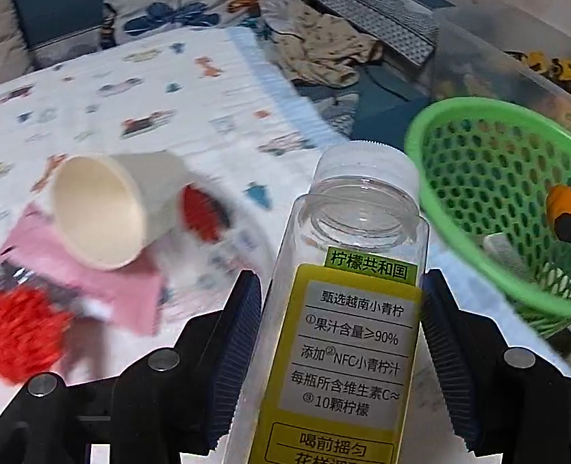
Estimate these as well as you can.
1. Check: point (169, 298) nearer than 10 cm to camera? (yes/no)
No
2. Please report the distance between the lens and point (85, 341). Answer in centimetres. Reply in plain English.
The distance between the lens and point (85, 341) is 23.9 cm.
3. So how far is point (427, 370) from point (169, 298) (centimetres)? Reply in plain English.
The Euclidean distance from point (427, 370) to point (169, 298) measures 16.5 cm.
4. Between point (467, 108) and point (6, 74), which is further from where the shot was taken? Reply in plain English.
Comparing point (467, 108) and point (6, 74), the more distant object is point (6, 74).
5. If you stretched a string from point (85, 341) straight to point (561, 42), how long would it be (centimetres)? Reply in plain English.
distance from point (85, 341) to point (561, 42) is roughly 105.4 cm
6. Which one is less deep in the scene, point (343, 311) or point (427, 370)? Reply in plain English.
Out of point (343, 311) and point (427, 370), closest to the camera is point (343, 311).
7. Estimate how far point (6, 74) lies from point (343, 311) in the physical scene. Answer in centimetres. Reply in plain English.
A string stretched from point (343, 311) to point (6, 74) would measure 110.4 cm.
